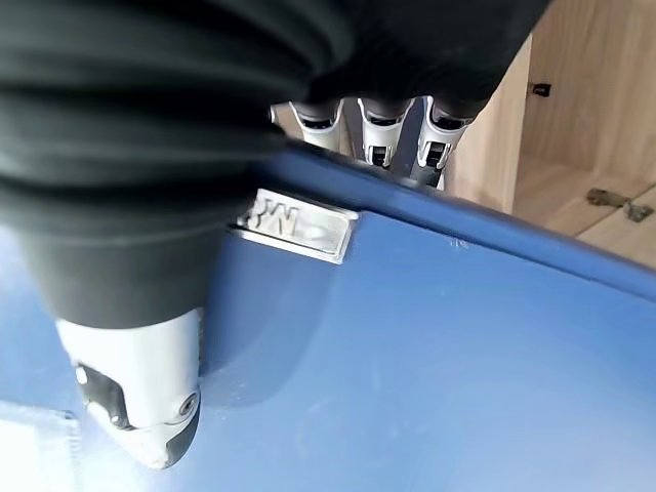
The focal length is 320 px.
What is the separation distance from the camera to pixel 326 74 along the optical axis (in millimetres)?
74

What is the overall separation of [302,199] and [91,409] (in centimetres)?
7.9

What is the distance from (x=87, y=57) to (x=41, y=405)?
138 mm

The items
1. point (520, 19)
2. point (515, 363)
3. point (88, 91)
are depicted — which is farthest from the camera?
point (515, 363)

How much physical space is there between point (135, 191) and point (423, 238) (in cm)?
7.6

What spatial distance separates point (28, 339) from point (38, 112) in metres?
0.107

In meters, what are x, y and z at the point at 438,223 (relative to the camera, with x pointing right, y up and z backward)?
(0.037, 0.011, -0.095)

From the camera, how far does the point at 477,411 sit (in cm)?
11.8

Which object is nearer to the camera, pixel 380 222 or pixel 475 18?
pixel 475 18

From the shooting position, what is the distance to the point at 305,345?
0.363 feet

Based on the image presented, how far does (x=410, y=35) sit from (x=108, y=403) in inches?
4.19

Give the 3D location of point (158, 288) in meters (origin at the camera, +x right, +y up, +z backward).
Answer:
(-0.031, -0.005, -0.066)

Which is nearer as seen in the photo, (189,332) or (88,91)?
(88,91)

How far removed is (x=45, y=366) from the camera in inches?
4.64

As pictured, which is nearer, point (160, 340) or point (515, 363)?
point (160, 340)

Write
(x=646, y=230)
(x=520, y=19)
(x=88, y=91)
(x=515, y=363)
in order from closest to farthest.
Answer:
(x=88, y=91), (x=520, y=19), (x=515, y=363), (x=646, y=230)

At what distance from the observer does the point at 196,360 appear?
3.35 inches

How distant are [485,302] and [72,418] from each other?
0.518 feet

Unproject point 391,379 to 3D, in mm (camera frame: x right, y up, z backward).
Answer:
(28, -41, -112)

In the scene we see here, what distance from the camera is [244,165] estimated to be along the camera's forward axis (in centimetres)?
6.4

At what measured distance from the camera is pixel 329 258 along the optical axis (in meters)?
0.096

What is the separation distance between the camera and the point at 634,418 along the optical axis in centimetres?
12.0

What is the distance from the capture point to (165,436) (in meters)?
0.085
